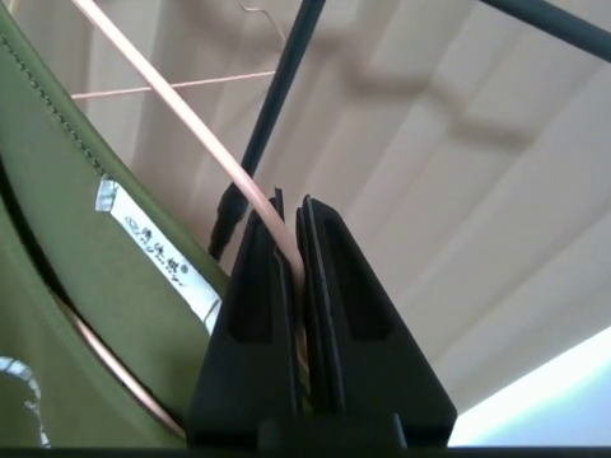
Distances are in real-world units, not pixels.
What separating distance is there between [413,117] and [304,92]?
169 millimetres

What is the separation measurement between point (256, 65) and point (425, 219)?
383mm

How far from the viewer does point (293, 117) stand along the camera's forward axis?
63.3 cm

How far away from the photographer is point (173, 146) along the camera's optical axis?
0.648 metres

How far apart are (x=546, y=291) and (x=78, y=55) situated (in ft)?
2.888

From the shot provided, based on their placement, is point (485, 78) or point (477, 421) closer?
point (485, 78)

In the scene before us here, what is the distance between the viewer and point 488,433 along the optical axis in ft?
3.261

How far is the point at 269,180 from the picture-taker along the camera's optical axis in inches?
28.39

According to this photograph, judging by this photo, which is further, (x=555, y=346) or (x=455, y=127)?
(x=555, y=346)

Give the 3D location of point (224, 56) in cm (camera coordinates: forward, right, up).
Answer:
(56.2, -11.3, 24.0)

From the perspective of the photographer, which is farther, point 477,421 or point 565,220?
point 477,421

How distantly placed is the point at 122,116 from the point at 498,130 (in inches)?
22.36

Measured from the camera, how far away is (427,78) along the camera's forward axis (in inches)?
23.69

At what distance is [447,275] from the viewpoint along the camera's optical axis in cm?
79.5

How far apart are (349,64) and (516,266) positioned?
46.6 cm

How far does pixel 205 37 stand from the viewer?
1.785 feet

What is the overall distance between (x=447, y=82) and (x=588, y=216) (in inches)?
12.66

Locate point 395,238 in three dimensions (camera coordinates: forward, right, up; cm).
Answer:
(76.3, 16.0, -1.7)

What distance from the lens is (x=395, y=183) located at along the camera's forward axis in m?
0.705

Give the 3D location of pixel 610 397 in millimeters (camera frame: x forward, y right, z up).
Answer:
(795, 549, -306)

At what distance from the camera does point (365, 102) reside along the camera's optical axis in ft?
2.047
